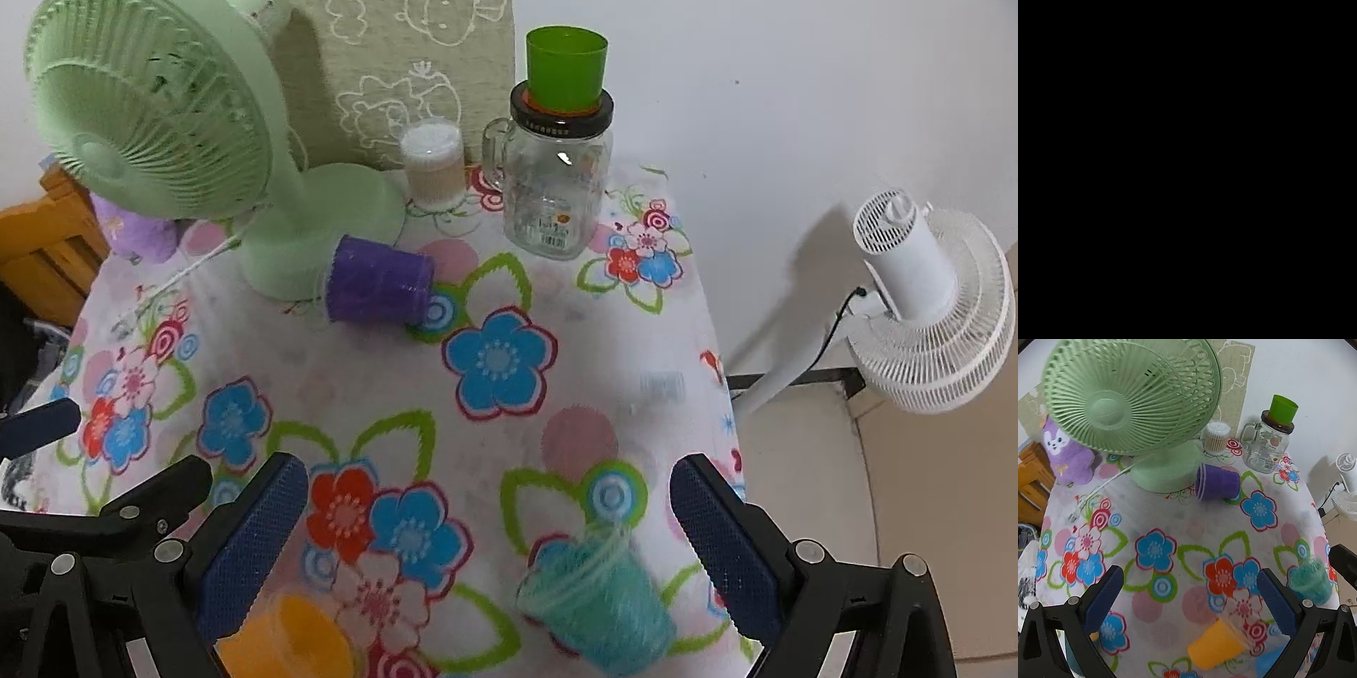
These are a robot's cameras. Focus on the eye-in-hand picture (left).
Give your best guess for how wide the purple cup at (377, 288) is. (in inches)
Approx. 3.0 inches.
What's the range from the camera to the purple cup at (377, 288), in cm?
Approx. 30.5 centimeters.
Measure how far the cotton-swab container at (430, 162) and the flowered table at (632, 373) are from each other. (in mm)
Approx. 245 millimeters.
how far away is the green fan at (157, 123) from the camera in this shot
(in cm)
Approx. 15.4 centimeters.
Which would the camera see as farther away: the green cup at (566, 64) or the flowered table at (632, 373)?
The flowered table.
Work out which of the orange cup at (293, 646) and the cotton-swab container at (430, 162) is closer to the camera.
The orange cup.
